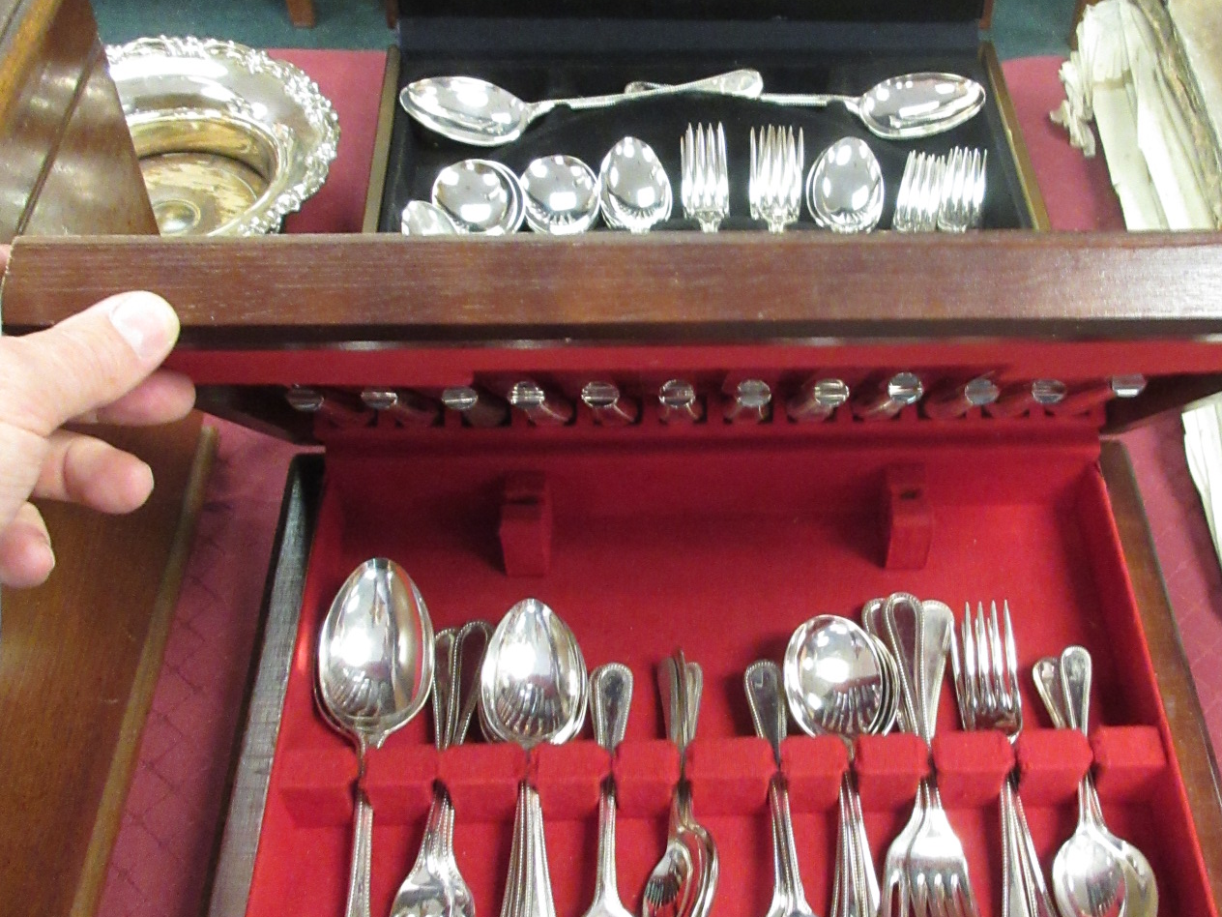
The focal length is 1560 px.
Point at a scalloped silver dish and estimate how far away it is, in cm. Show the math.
Location: (222, 134)
Endpoints: (109, 49), (309, 197)
Span in the image = sqrt((309 - 109)^2 + (197 - 49)^2) = 249 px
Actual span ≈ 15.0 cm
Distance = focal length * actual span / span in the image = 1560 * 15.0 / 249 = 94.0 cm
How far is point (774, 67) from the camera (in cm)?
106.0
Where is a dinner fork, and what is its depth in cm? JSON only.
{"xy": [432, 889], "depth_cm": 70.3}
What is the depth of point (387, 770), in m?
0.709
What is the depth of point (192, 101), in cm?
94.3
